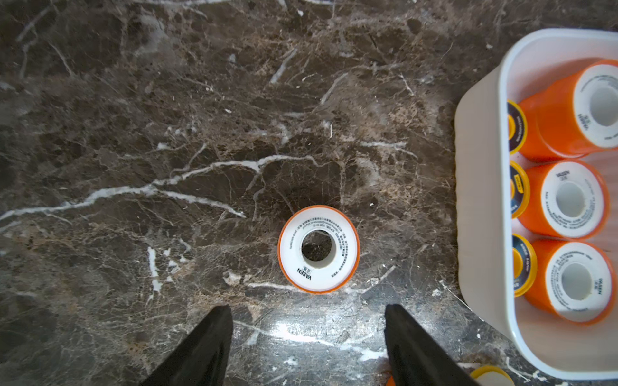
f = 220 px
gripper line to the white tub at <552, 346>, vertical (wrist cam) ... 98 mm down.
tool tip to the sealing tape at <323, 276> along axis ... 75 mm.
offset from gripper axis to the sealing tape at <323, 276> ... 14 mm right, 59 mm down.
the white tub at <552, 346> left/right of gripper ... Right.
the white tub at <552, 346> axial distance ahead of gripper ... 43 mm.
